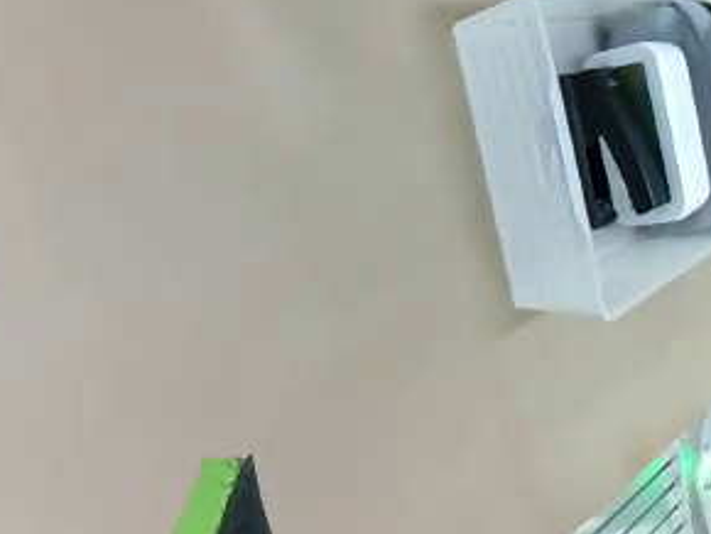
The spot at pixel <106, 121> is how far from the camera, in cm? 38.6
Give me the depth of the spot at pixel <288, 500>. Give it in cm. 43.9
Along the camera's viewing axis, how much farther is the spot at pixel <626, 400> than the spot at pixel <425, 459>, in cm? 16.0
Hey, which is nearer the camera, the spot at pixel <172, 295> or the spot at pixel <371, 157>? spot at pixel <172, 295>
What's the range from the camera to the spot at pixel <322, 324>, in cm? 46.4
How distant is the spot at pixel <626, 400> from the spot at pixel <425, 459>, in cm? 23.5
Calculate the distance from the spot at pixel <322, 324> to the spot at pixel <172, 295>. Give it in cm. 9.2
